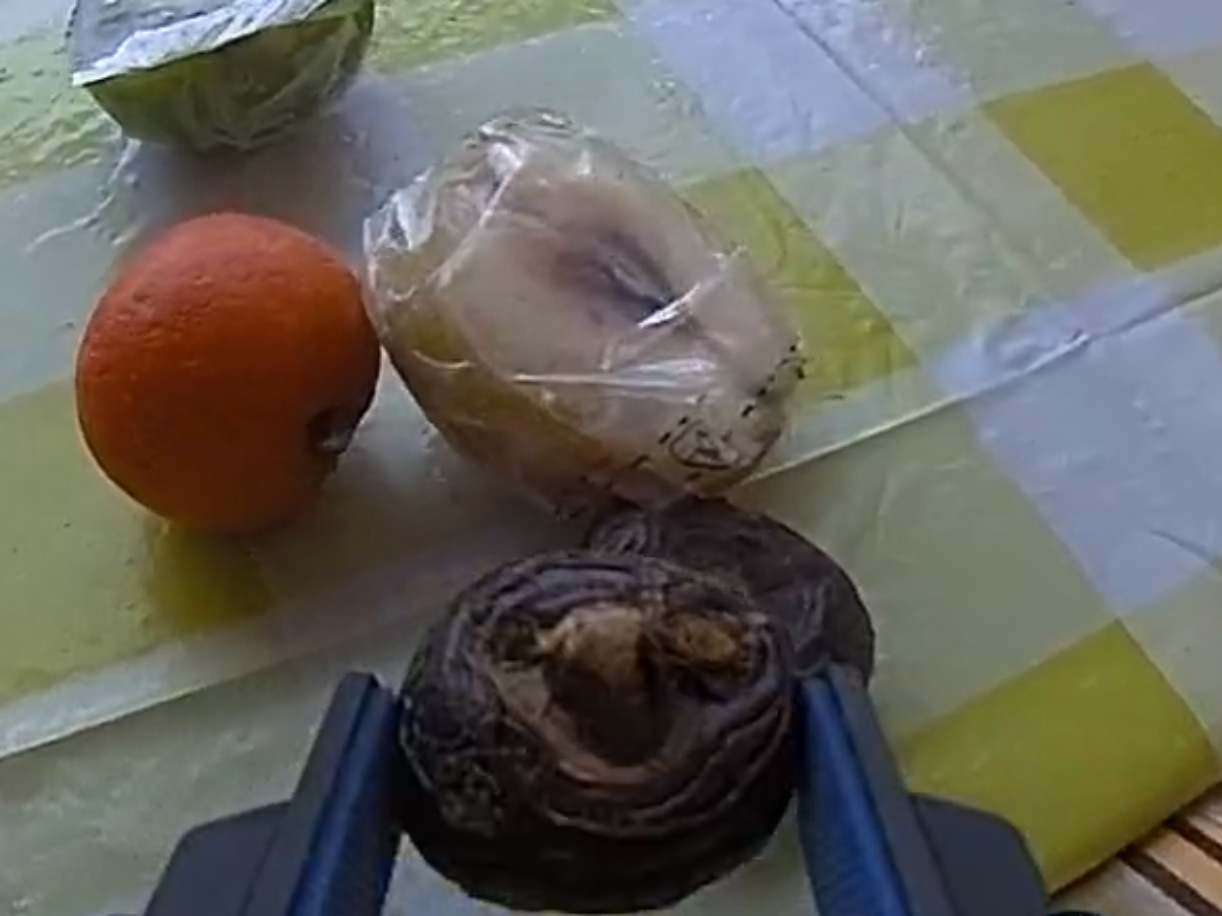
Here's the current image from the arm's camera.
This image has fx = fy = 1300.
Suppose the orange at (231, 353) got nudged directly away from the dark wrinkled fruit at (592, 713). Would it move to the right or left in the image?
Left
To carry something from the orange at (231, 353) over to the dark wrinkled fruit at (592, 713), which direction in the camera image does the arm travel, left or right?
Right
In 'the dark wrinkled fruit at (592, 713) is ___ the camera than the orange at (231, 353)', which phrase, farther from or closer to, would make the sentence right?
Closer to
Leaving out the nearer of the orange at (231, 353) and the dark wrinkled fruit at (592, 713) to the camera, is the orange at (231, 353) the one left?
Yes
